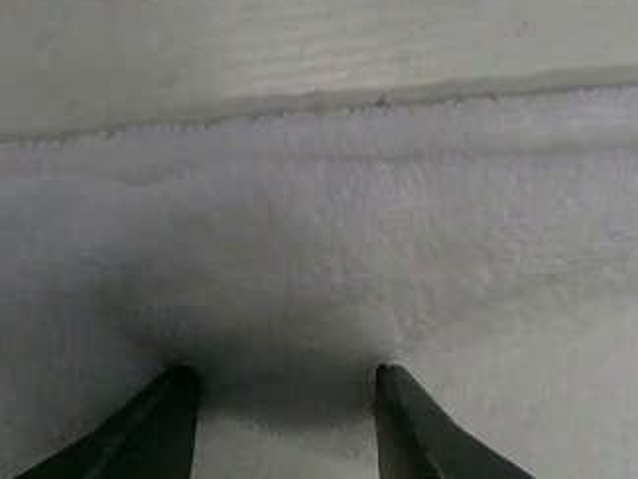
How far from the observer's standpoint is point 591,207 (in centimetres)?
16.2

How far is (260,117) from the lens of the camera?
132mm

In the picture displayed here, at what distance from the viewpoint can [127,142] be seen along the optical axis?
12.6cm

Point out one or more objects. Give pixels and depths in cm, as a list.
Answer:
- flat towel (512, 265): 16.1 cm

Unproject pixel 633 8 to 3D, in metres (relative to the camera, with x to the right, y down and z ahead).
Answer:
(0.062, -0.045, 0.150)

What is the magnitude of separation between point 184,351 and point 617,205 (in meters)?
0.096

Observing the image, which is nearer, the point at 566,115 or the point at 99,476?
the point at 99,476

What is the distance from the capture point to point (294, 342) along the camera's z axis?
15.4 centimetres

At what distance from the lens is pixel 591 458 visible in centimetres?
21.0

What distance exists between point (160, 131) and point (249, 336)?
0.045 m

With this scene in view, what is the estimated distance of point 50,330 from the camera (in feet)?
0.445

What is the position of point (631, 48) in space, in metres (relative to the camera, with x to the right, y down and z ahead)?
(0.063, -0.039, 0.154)

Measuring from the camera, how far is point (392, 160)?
144mm

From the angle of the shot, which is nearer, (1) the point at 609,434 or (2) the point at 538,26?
(2) the point at 538,26

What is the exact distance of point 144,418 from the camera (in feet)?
0.370

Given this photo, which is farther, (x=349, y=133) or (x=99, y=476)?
(x=349, y=133)

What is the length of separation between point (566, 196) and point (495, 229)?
1.8 cm

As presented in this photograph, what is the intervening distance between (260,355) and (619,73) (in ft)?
0.303
